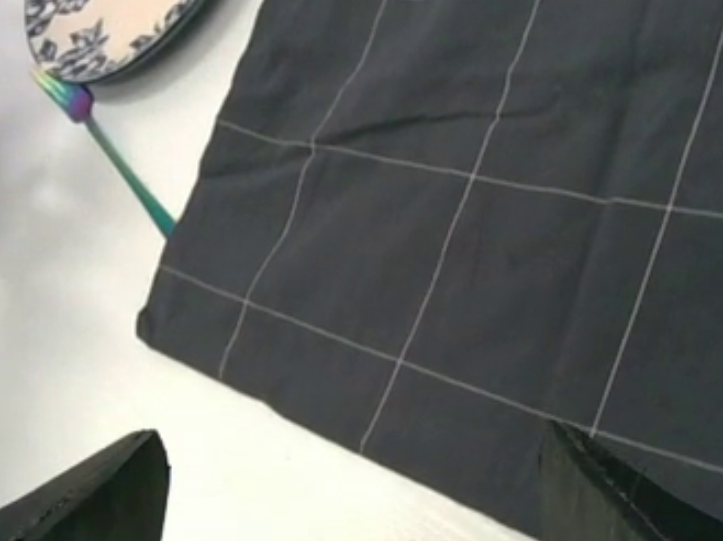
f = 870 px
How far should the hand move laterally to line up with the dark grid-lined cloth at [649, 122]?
Right 0.111 meters
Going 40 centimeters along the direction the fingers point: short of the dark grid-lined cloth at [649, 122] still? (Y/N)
N
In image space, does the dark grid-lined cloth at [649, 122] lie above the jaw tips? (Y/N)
Y
